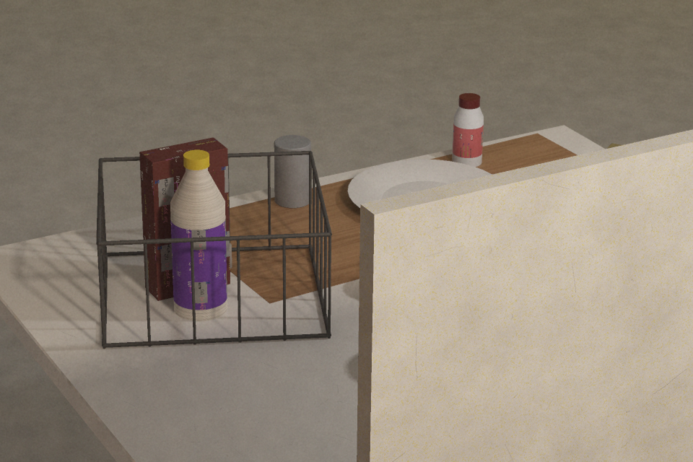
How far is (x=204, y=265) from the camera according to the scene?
2128mm

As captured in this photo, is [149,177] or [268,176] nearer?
[149,177]

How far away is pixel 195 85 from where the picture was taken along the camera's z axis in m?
4.637

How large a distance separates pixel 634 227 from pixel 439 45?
357.1cm

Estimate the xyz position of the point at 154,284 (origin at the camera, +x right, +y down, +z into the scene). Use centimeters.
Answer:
(-23.3, 6.5, 220.1)

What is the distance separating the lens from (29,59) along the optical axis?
479.7 centimetres

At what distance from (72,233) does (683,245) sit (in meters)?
1.132

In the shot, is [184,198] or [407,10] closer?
[184,198]

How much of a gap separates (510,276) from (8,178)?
113.78 inches

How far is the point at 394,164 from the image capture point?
254.6 centimetres

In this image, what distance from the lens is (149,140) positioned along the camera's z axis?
4307mm

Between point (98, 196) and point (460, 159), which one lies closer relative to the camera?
point (98, 196)

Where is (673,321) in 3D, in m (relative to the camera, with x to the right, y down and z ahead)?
(0.263, 0.073, 1.458)

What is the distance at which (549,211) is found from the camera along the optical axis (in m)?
1.347

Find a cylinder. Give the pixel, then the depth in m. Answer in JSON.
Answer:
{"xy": [291, 172], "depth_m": 2.426}

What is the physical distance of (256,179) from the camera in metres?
4.108

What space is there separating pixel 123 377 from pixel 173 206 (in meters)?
0.213

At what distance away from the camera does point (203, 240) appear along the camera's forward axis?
205.0 centimetres
